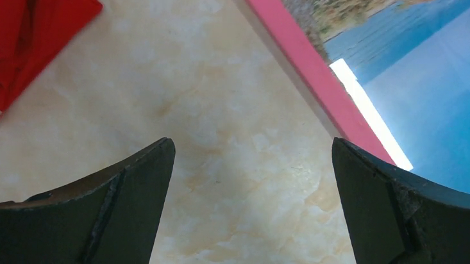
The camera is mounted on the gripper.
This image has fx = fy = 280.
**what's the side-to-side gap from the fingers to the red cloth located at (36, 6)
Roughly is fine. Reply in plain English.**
The left/right gap between the gripper fingers and the red cloth located at (36, 6) measures 17 cm left.

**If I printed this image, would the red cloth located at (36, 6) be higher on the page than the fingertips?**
Yes.

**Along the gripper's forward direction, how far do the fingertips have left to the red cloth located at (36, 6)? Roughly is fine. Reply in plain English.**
Along where the gripper points, the separation between its tips and the red cloth located at (36, 6) is 12 cm.

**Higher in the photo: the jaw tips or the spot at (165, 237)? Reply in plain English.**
In the photo, the jaw tips appear higher than the spot at (165, 237).

